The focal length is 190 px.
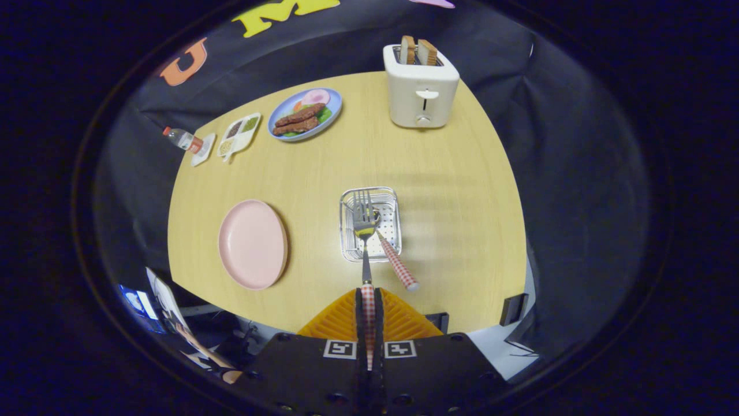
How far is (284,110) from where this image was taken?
405mm

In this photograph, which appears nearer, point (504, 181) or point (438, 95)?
point (438, 95)

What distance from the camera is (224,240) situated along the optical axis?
0.327 m

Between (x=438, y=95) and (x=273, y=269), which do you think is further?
(x=273, y=269)

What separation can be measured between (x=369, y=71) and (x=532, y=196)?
79.4 cm

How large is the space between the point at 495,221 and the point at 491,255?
0.078 meters

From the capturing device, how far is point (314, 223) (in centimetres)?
34.4

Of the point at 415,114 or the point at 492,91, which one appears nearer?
the point at 415,114

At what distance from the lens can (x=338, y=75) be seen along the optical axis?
0.498 m

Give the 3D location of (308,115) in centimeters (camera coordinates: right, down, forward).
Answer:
(-15.6, -25.5, 36.2)

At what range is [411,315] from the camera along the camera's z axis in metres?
0.093

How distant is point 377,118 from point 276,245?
38.8cm

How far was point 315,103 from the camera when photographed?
1.300 ft

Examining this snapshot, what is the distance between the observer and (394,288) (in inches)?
11.96

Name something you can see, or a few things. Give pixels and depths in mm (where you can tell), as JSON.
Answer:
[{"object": "toaster", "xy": [420, 87], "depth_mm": 232}, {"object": "wire cutlery holder", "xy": [390, 229]}, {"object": "food plate", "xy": [331, 112], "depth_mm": 391}, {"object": "empty plate", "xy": [252, 244], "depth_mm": 338}, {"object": "fork", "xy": [366, 254]}, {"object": "desk", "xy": [404, 162], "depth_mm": 354}]

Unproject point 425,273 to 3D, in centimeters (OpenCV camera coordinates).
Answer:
(9.1, 12.6, 30.5)

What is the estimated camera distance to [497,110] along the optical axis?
58.4 centimetres

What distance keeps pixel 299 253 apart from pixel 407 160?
29.9cm
